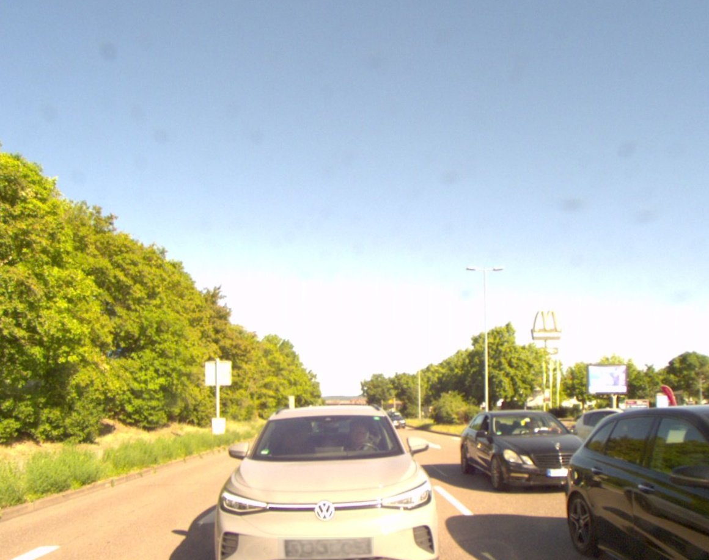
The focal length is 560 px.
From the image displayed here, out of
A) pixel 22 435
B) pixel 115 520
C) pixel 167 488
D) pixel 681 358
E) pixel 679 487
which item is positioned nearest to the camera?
pixel 679 487

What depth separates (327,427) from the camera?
5.74 m

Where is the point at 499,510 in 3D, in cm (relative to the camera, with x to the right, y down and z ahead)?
(233, 365, 835)

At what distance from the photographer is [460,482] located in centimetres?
1161

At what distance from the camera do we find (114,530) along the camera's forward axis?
767 cm

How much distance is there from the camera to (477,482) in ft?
38.1

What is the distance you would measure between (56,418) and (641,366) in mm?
62944

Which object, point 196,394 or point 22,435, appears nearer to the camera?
point 22,435

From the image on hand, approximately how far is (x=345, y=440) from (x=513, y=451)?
5.20 m

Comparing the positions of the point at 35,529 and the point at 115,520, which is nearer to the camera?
the point at 35,529

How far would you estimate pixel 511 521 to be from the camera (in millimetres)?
7525

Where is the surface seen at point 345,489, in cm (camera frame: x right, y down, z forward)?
(-8, 171, 432)

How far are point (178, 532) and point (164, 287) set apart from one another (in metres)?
26.4

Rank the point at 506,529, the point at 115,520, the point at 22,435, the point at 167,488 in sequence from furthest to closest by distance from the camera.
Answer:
1. the point at 22,435
2. the point at 167,488
3. the point at 115,520
4. the point at 506,529

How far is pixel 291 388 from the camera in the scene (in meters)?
75.5

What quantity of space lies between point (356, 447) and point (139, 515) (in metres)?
5.64

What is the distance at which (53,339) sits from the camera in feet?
55.2

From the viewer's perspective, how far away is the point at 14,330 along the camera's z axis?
1575 centimetres

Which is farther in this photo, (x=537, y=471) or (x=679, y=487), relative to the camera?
(x=537, y=471)

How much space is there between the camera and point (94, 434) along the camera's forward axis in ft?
67.6

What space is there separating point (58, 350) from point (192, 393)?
20688 millimetres

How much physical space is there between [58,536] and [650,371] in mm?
67838

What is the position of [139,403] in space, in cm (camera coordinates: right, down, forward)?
(-1109, 632, 2774)
